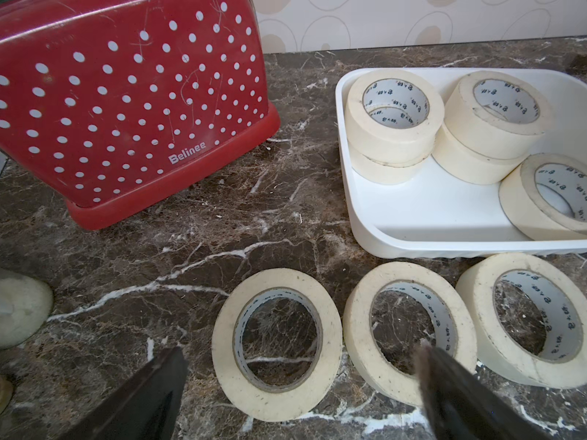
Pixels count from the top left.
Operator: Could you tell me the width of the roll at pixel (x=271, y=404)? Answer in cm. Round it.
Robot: My estimate is 11 centimeters.
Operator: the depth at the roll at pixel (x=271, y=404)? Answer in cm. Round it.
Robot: Around 20 centimeters.
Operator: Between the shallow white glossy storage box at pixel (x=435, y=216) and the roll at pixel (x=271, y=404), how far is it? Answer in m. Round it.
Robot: 0.27 meters or so.
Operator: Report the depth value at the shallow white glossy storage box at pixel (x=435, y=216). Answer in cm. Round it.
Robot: 32 centimeters from the camera.
